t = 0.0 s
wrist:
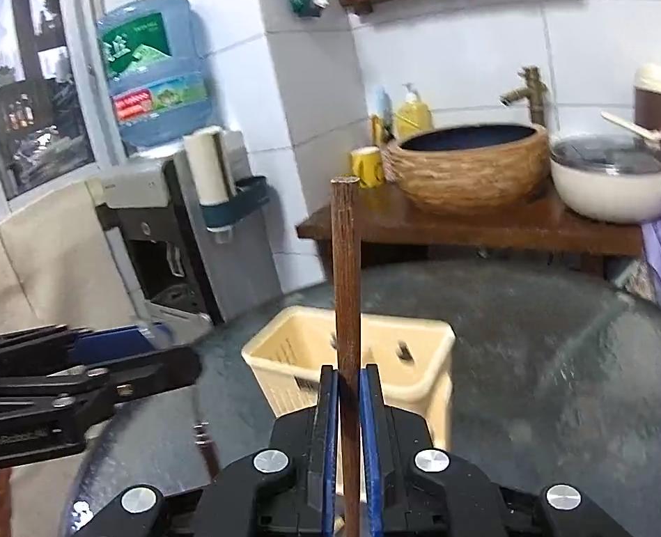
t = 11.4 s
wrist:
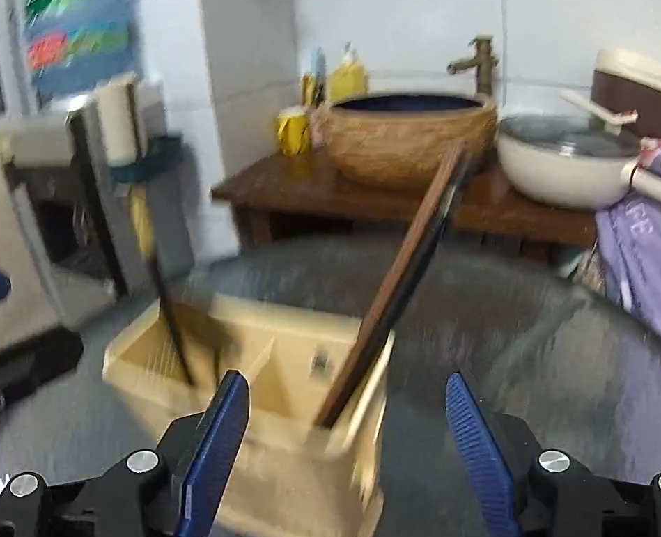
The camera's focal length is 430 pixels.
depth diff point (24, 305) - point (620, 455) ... 69.7 centimeters
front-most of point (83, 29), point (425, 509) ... point (425, 509)
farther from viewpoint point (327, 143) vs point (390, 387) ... point (327, 143)
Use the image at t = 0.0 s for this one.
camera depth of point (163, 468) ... 41.8 centimeters
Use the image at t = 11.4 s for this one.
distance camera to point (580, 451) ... 28.7 centimeters
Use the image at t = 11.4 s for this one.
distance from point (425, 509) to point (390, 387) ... 13.2 centimeters
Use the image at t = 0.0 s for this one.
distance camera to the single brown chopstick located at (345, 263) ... 10.9 centimeters
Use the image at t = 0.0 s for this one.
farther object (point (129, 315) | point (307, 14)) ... point (129, 315)
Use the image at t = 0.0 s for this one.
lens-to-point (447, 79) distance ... 113.3 centimeters
